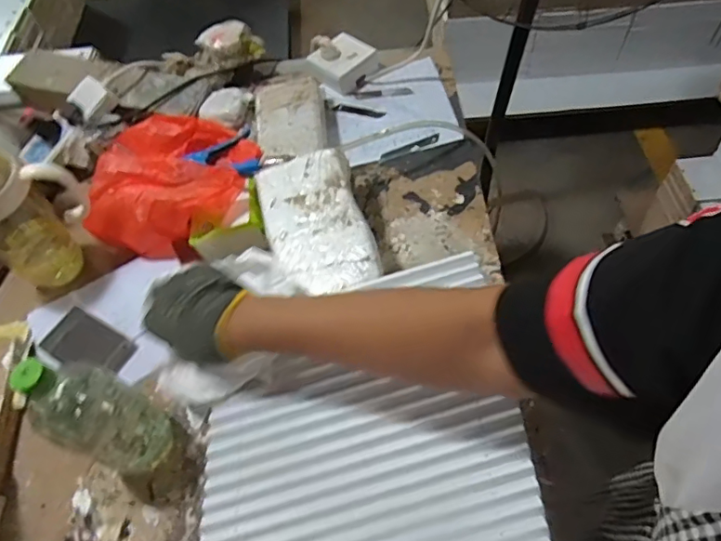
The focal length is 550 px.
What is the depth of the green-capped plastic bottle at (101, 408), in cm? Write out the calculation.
Edge pixels: (9, 374), (171, 448)
Physical span ≈ 18.0 cm
Span in pixels = √((171 − 9)² + (448 − 374)²) = 178 px
Distance from the camera = focal length × physical span ÷ span in pixels = 550 × 18.0 ÷ 178 = 55.6 cm
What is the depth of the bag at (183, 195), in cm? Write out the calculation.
Edge pixels: (201, 118), (133, 253)
Physical span ≈ 21.4 cm
Span in pixels = √((201 − 133)² + (253 − 118)²) = 151 px
Distance from the camera = focal length × physical span ÷ span in pixels = 550 × 21.4 ÷ 151 = 77.9 cm
